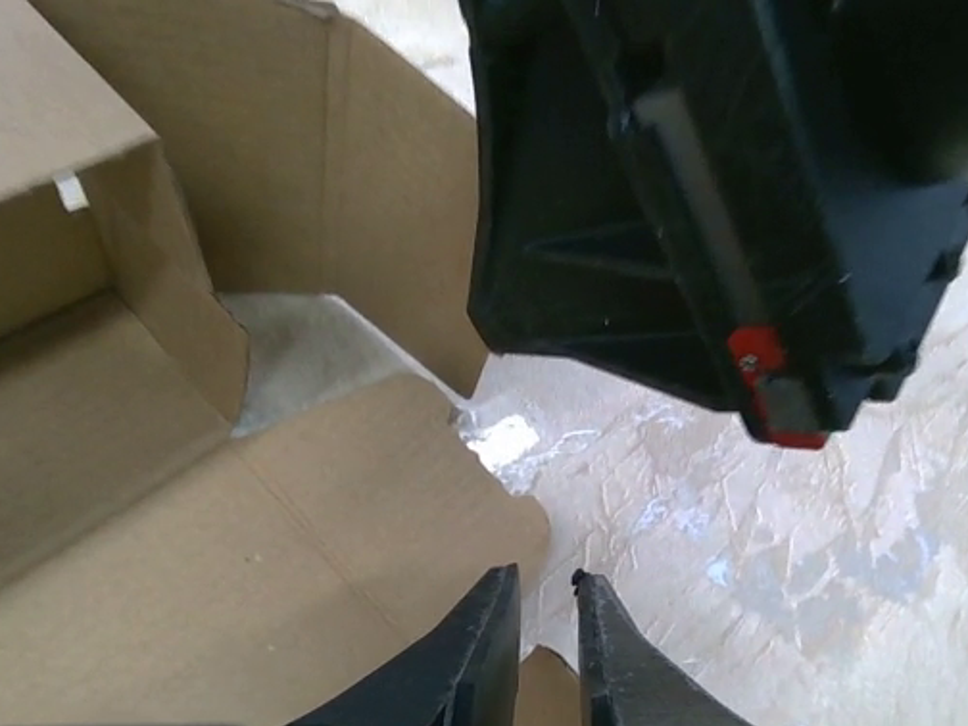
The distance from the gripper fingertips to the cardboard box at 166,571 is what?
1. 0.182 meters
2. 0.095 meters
2
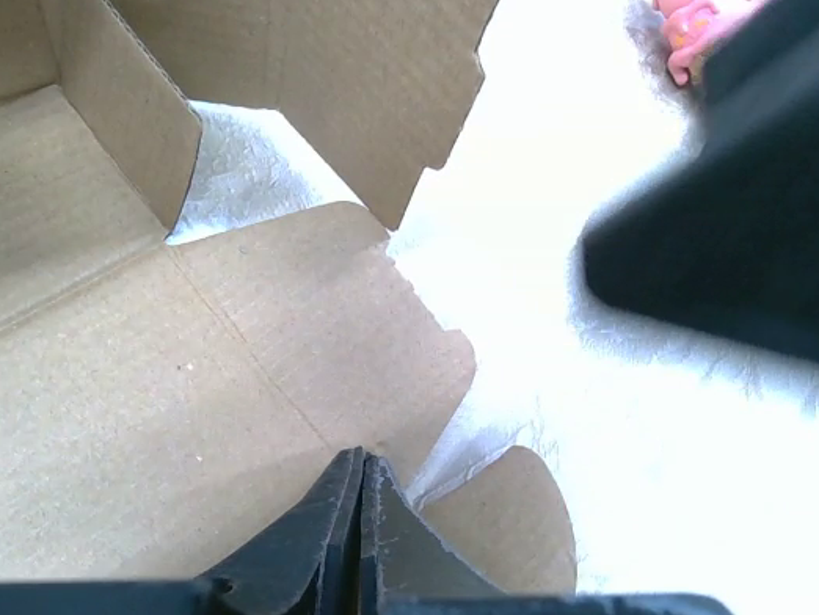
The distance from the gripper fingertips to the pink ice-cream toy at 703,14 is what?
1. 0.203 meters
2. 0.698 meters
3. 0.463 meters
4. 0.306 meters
1
